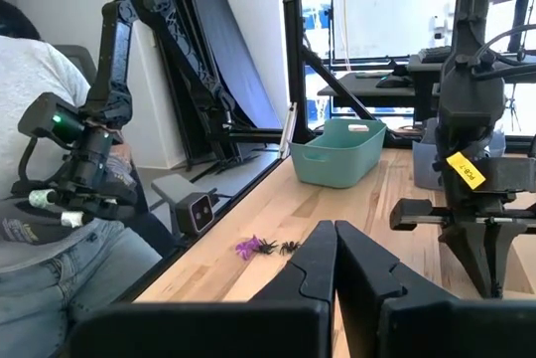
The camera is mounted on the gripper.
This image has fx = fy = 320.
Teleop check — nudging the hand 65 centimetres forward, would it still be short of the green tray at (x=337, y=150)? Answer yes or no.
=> No.
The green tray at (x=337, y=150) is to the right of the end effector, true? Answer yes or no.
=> Yes.
